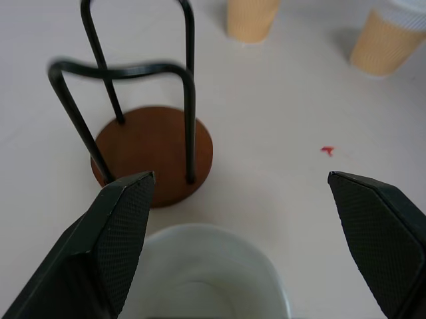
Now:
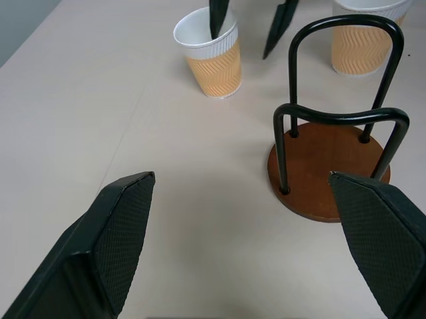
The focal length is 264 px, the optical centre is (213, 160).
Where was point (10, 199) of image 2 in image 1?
out of view
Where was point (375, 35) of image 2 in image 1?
[396, 43]
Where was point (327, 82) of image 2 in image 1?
[337, 73]
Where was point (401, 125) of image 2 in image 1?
moved
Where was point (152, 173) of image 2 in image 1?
on the gripper
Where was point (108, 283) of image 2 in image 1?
on the gripper
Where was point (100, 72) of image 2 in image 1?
out of view
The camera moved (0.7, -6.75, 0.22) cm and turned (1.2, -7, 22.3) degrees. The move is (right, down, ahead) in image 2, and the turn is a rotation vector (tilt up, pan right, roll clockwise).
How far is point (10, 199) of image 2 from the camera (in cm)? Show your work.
In image 1: out of view, so can't triangulate
Depth ≈ 33.3 cm
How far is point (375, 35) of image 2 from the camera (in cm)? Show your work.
In image 1: (396, 43)
Lens distortion: too large to triangulate
Depth ≈ 25.2 cm
